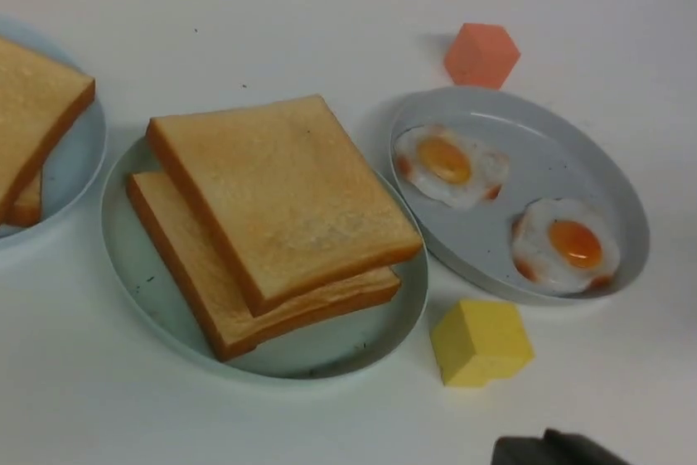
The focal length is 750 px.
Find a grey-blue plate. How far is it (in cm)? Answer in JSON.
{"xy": [563, 168], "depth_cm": 54.3}
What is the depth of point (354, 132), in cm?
50.8
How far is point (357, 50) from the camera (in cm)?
56.6
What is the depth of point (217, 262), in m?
0.383
